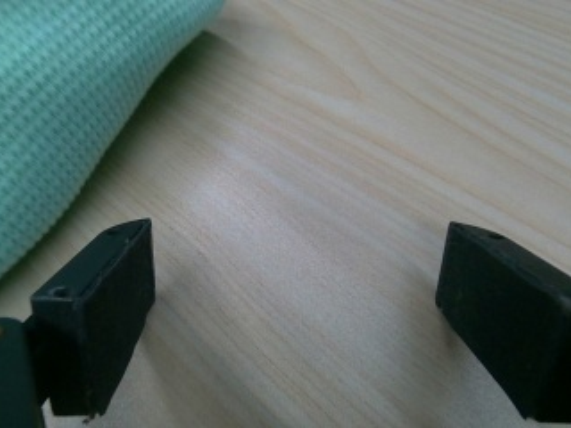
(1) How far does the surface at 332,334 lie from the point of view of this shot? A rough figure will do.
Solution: 4 inches.
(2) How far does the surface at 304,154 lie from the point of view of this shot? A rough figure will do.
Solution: 5 inches.
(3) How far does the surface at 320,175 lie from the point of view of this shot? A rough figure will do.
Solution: 5 inches.
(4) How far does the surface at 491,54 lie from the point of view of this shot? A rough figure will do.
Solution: 6 inches.
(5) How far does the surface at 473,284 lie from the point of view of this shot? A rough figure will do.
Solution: 3 inches.
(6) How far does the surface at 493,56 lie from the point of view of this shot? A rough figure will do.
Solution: 6 inches.
